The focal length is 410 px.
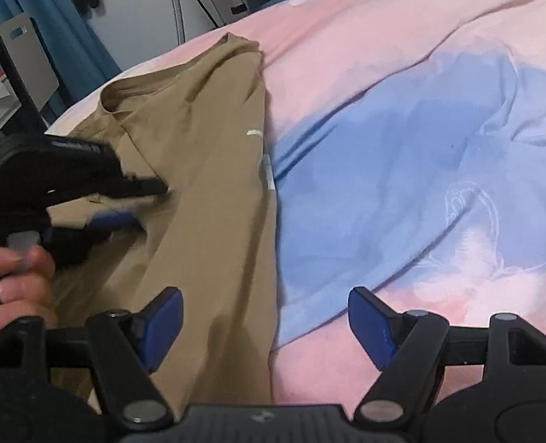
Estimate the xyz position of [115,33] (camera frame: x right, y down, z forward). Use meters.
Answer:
(-0.690, -0.817, 1.542)

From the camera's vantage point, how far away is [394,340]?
0.098 meters

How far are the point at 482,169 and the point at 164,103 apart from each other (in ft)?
0.954

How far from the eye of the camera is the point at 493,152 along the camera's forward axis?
0.231 metres

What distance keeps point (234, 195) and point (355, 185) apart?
0.082m

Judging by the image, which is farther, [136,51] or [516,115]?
[136,51]

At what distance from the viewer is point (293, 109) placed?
350mm

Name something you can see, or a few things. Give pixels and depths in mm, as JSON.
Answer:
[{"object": "pastel pink-and-blue bed sheet", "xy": [475, 122], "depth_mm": 258}]

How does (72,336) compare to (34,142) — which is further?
(34,142)

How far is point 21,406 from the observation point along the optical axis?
50 mm

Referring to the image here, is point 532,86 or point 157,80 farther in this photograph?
point 157,80

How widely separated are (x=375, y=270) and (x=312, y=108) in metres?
0.181

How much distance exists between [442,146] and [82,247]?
0.269m

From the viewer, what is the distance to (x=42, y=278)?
0.191 meters

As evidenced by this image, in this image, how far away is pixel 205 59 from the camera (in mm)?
395

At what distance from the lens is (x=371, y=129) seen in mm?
299

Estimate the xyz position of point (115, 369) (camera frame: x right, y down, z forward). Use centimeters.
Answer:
(-3.0, 2.9, 7.0)

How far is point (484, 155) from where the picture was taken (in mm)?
233
